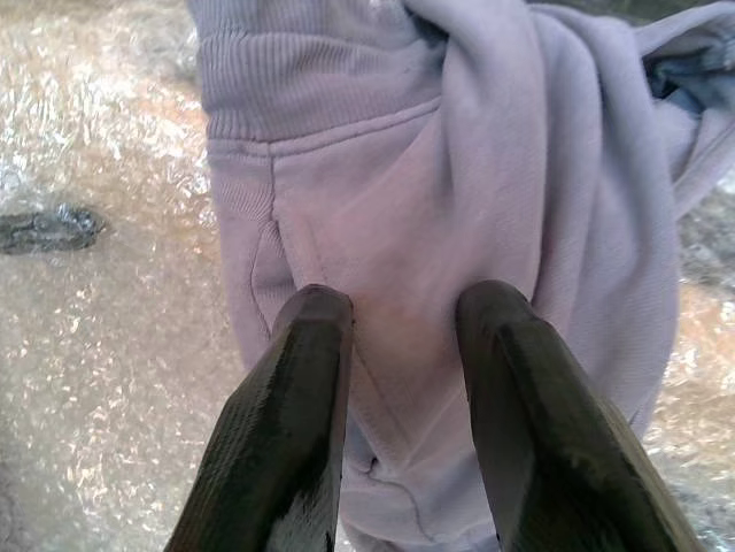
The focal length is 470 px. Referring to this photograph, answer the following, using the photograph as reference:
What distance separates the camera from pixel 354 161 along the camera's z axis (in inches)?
4.43

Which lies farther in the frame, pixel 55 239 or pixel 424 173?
pixel 55 239

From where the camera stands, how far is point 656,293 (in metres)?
0.116

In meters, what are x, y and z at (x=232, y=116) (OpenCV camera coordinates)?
(-0.036, -0.041, 0.123)

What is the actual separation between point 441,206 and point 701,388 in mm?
90

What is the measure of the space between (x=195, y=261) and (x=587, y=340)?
4.84 inches

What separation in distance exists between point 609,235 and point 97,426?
211 mm

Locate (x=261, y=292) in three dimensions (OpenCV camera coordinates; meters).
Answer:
(-0.029, 0.006, 0.125)

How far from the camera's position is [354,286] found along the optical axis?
0.347 feet

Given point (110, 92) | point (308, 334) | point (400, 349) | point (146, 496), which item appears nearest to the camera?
point (308, 334)

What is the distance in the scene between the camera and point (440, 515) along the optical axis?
0.122m

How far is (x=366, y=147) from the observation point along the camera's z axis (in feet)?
0.368

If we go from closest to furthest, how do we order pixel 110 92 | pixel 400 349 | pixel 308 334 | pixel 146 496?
pixel 308 334 → pixel 400 349 → pixel 110 92 → pixel 146 496

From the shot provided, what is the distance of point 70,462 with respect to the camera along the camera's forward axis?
213 millimetres

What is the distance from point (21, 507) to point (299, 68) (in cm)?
25.7

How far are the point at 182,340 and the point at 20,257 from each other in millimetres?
81

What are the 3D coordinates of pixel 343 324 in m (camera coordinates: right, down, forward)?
(-0.004, 0.009, 0.082)

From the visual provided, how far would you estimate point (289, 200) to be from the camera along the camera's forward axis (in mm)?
115

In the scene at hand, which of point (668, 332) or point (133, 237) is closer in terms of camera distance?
point (668, 332)

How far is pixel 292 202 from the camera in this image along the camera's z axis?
0.114 metres

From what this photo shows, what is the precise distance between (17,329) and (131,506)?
0.093 m

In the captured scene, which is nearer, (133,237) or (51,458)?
(133,237)

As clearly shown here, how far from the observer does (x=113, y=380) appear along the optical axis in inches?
7.55
